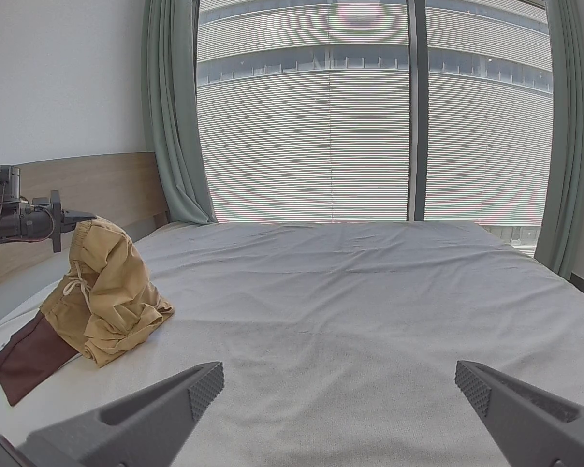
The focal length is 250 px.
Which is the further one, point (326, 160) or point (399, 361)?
point (326, 160)

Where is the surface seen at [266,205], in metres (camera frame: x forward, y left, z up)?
(1.599, 0.162, 0.179)

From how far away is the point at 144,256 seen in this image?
3.468 ft

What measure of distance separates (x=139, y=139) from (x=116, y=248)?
1.296 metres

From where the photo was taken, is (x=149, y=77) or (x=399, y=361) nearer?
(x=399, y=361)

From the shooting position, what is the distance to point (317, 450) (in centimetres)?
27.4

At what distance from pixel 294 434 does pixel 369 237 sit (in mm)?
941

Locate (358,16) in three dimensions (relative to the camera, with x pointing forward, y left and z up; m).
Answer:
(1.203, -0.349, 1.330)

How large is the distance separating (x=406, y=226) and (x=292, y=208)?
705mm

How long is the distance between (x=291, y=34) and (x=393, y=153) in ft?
3.193

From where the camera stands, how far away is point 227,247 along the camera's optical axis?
1125mm

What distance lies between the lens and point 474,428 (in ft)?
0.781

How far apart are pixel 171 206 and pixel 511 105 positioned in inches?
86.51

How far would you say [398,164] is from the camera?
1.416 metres

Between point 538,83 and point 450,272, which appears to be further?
point 538,83

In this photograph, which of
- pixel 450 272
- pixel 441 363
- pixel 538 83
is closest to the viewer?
pixel 441 363

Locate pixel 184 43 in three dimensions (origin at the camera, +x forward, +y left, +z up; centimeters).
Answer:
(127.7, 69.1, 113.1)

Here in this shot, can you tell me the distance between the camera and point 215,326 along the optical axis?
57.9 centimetres

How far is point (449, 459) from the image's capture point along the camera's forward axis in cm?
21.1

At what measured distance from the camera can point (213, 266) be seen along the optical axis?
92.9 centimetres

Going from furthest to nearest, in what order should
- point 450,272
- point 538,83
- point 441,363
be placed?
point 538,83
point 450,272
point 441,363

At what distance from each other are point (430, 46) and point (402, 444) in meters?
1.725

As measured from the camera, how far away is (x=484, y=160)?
1.181m
